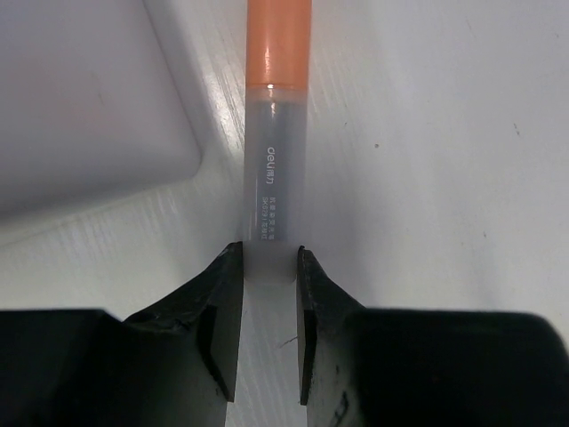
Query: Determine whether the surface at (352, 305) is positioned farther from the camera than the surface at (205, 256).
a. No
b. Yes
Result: a
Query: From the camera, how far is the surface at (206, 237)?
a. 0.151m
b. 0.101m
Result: a
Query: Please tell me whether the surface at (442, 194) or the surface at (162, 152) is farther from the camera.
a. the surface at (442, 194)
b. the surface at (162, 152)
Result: a
